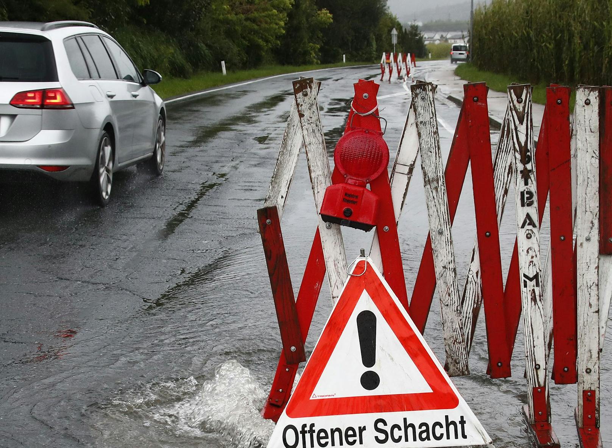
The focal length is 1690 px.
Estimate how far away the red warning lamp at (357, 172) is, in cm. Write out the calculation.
Opposite edges: (366, 130), (344, 226)
Physical size ≈ 37.6 cm
Size in the image = √((366 - 344)² + (226 - 130)²) = 98 px
Distance = focal length · physical size / size in the image = 1690 · 37.6 / 98 = 648.4 cm
